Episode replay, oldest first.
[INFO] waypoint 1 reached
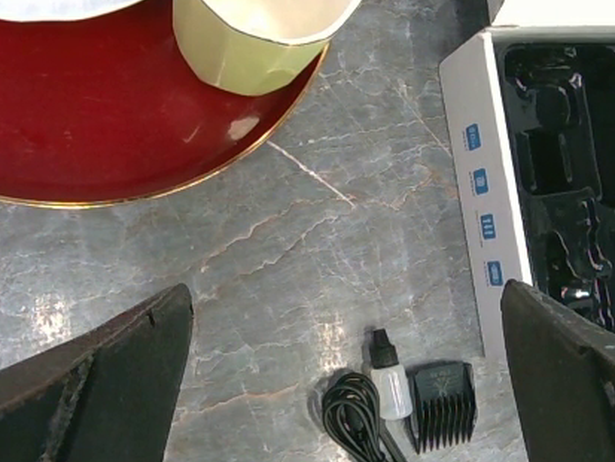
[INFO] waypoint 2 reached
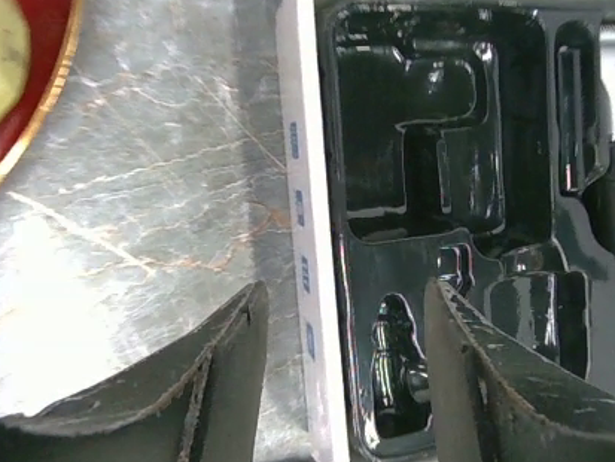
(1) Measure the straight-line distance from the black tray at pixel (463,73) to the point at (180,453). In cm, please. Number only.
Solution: 24.5
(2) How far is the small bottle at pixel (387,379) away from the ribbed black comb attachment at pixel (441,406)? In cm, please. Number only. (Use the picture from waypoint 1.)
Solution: 4.3
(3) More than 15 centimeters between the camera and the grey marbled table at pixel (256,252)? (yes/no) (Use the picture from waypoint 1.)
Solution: yes
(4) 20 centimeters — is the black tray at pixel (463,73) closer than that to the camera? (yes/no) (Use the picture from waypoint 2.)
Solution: no
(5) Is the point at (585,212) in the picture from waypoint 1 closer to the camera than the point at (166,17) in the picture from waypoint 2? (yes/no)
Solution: no
